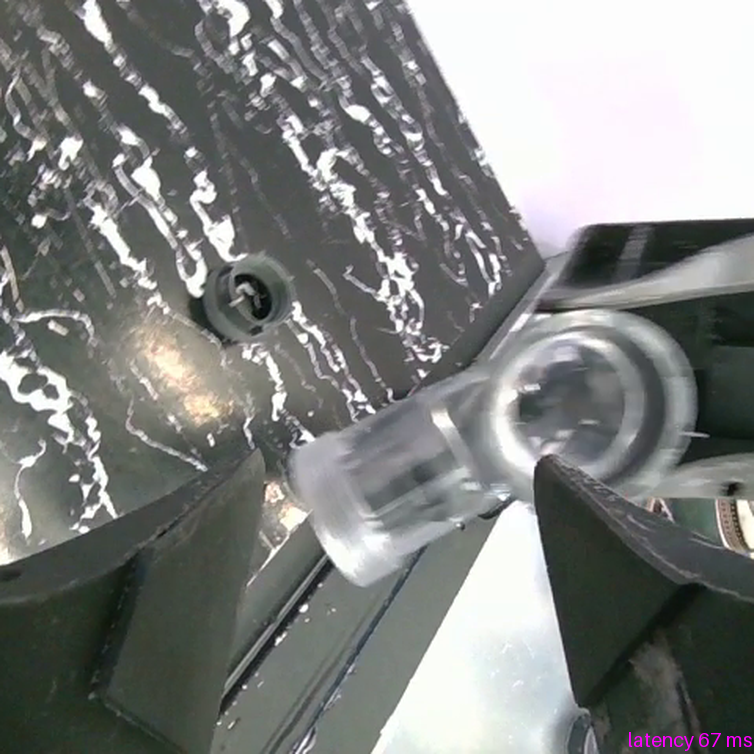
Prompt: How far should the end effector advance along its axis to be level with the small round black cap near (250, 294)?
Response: about 260 millimetres

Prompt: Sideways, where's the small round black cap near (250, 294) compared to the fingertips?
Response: left 114 millimetres

